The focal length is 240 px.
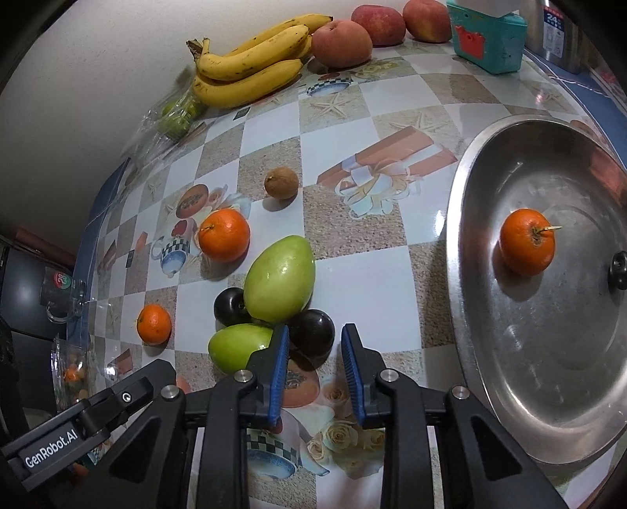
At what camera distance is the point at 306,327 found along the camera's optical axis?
12.6 centimetres

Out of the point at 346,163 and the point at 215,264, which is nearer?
the point at 346,163

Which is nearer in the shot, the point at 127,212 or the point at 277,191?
the point at 277,191

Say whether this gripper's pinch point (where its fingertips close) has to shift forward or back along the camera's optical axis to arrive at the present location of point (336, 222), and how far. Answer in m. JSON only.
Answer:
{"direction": "forward", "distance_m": 0.029}

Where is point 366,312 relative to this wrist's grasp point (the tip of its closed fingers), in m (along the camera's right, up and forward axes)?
(0.030, 0.012, 0.006)

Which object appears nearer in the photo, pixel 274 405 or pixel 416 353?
pixel 274 405

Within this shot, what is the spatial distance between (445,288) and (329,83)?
0.782ft

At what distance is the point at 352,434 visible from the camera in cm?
11.6

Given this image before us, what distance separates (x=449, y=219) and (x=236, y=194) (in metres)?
0.177

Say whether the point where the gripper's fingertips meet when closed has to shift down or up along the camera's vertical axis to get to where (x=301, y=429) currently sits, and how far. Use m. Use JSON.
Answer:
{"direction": "down", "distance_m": 0.064}

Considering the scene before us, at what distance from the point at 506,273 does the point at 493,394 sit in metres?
0.070

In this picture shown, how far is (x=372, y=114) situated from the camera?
0.172m

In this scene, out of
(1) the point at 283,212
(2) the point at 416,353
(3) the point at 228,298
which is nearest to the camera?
(2) the point at 416,353

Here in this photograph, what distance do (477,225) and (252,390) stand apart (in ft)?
0.442

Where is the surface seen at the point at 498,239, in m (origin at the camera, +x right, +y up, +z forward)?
(0.113, 0.018, 0.113)

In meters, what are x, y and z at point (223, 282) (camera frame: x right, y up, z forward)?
(-0.070, -0.011, 0.181)

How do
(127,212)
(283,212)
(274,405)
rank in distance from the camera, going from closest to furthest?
(274,405), (283,212), (127,212)

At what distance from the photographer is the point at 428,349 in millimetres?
116

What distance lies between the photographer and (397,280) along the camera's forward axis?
0.133m

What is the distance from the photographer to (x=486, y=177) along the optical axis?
0.352 feet

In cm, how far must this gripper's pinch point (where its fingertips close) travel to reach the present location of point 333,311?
2.1

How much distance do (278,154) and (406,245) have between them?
13.8 cm

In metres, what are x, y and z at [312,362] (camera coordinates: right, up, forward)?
(0.000, -0.056, 0.139)

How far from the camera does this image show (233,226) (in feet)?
0.518

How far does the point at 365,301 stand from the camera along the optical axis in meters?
0.137

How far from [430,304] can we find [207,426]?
12.1 centimetres

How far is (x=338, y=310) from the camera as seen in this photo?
142 millimetres
